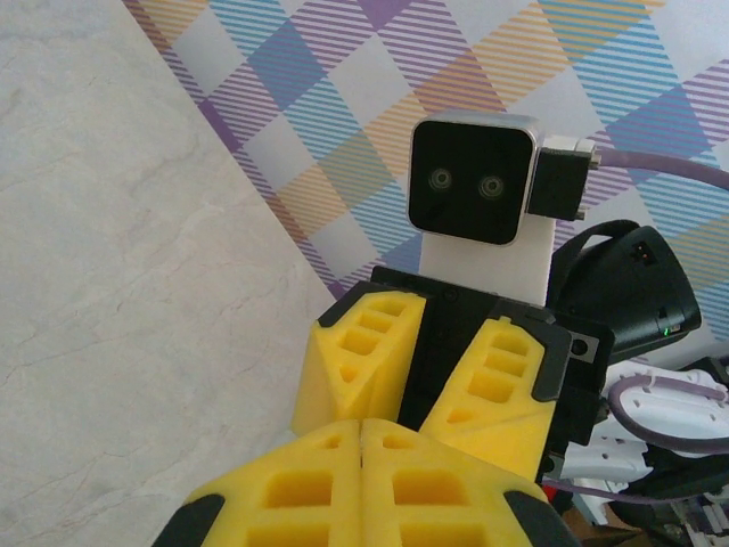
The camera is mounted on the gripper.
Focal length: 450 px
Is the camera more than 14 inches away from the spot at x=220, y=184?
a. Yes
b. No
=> a.
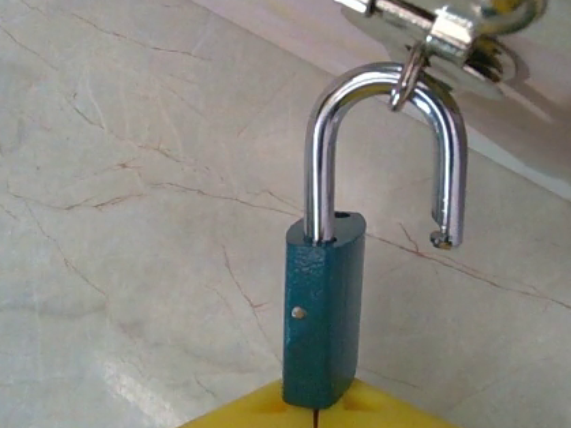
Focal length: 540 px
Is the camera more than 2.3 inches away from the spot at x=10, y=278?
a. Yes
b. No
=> a.
